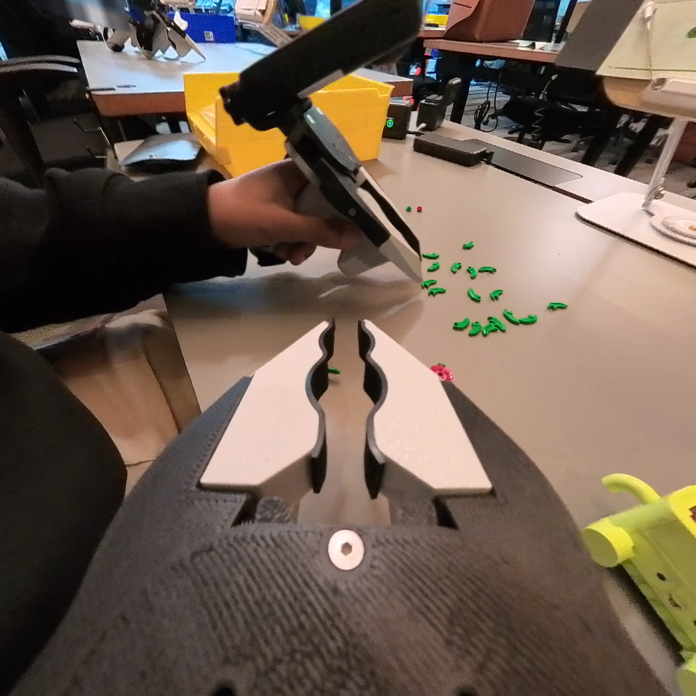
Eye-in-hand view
Query: Let me check the distance from point column 650, row 408 to point column 16, row 574. In cm, please. A rough figure will do.
Result: 36 centimeters
Query: Let me check the distance from point column 609, row 556 to point column 46, row 83. In cm, please. A rough figure will do.
Result: 116 centimeters
Query: Let me check the distance from point column 419, row 327 to point column 338, row 472. In cm, please. A rough figure will do.
Result: 14 centimeters
